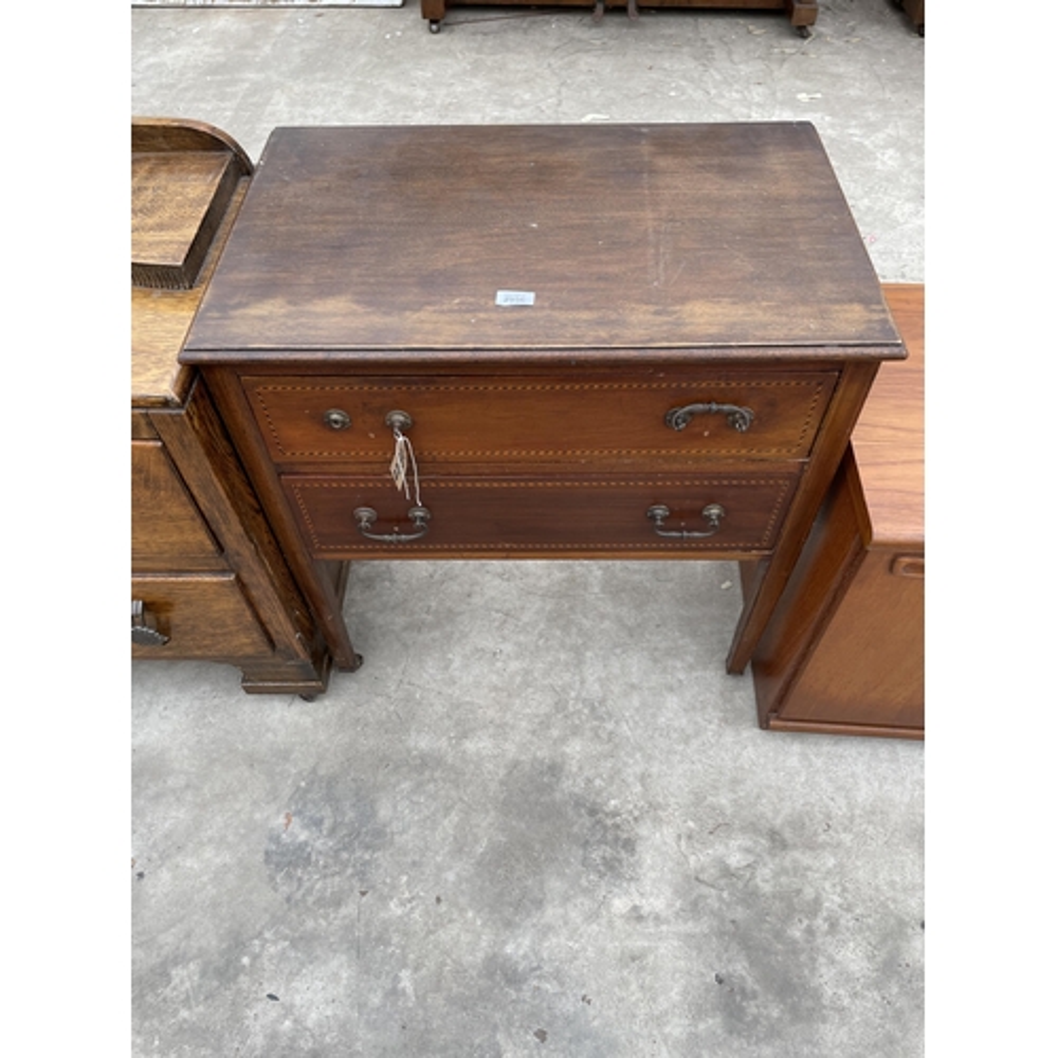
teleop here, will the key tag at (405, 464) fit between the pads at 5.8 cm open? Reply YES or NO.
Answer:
YES
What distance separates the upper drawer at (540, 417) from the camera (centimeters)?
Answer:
116.5
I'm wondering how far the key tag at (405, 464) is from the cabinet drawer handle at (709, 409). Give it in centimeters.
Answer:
34.2
